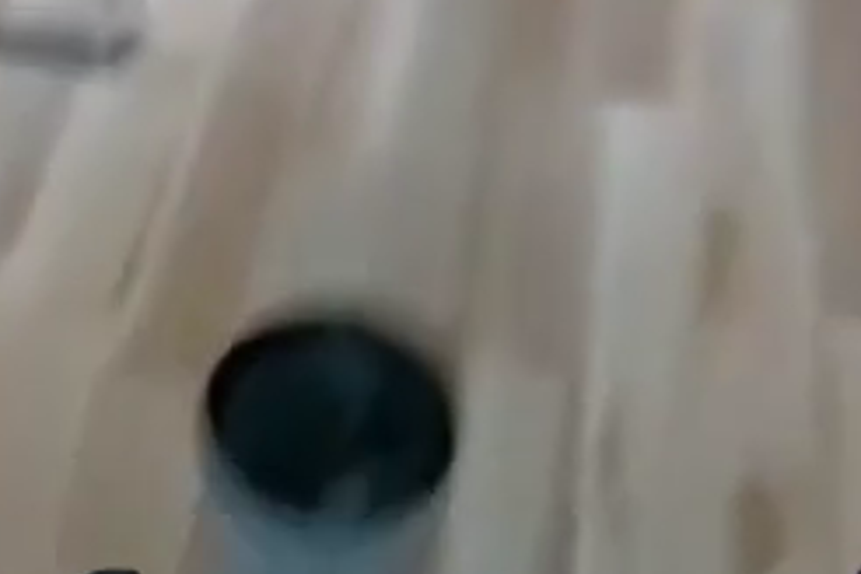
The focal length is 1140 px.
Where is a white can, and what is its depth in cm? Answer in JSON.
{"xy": [323, 397], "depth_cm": 24.2}
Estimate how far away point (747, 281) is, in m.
0.458
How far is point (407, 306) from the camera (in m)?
0.441
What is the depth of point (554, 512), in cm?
40.3
